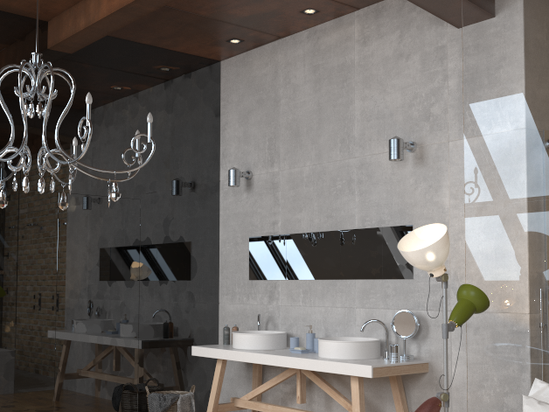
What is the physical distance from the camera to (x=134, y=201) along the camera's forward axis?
6.60 meters

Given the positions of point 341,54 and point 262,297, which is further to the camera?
point 262,297

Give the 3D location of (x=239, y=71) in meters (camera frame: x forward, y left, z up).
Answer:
(7.08, 0.32, 1.22)

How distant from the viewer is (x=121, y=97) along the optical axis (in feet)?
21.7

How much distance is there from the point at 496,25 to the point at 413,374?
2.39 metres

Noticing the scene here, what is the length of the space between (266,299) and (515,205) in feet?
9.63

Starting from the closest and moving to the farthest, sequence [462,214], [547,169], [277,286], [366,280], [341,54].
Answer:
[547,169] < [462,214] < [366,280] < [341,54] < [277,286]

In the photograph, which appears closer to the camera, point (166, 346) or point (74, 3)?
point (74, 3)

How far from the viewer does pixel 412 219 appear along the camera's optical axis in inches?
213

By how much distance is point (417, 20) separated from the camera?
551 cm

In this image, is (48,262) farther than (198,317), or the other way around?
(198,317)

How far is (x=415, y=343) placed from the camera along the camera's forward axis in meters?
5.31

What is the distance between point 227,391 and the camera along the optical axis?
6.89 meters

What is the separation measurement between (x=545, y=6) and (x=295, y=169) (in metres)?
2.75

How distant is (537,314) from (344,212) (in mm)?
2204

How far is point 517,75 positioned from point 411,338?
2039mm

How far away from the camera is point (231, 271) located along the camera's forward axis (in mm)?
6972

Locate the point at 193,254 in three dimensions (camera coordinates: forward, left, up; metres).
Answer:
(6.95, 0.73, -0.44)

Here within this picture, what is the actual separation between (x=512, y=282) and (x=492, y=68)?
116 centimetres

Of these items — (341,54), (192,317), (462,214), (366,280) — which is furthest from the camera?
(192,317)

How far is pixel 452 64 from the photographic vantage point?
5.25 meters

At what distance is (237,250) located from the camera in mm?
6921

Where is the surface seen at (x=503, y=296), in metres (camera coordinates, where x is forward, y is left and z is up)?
(4.09, -1.21, -0.48)
